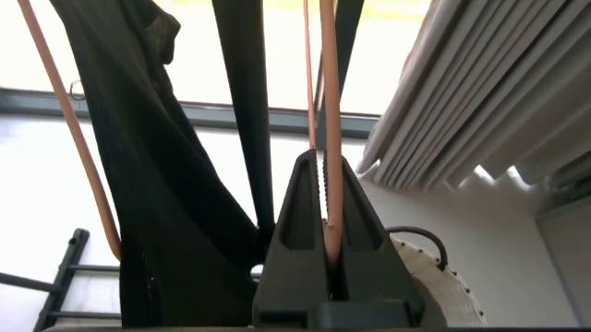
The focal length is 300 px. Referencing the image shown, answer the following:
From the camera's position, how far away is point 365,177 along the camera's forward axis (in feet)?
4.254
